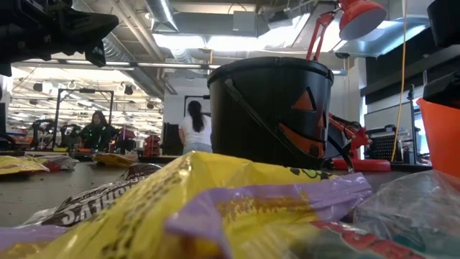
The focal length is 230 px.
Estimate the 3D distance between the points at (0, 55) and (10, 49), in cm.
2.4
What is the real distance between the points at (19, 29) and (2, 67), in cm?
8.0
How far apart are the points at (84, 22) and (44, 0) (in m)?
0.069
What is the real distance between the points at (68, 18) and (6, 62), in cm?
13.8
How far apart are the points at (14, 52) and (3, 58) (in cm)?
2.6
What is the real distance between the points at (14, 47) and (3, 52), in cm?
2.1
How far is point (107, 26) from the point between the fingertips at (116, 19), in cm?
1.8
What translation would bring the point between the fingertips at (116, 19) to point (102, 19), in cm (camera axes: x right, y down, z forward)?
-1.7, 0.4, -0.9
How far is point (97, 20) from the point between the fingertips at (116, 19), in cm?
2.7
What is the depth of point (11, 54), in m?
0.372
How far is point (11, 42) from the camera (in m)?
0.361
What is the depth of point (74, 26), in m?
0.368
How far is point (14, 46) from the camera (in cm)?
36.4
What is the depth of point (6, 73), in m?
0.391
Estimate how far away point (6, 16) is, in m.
0.377
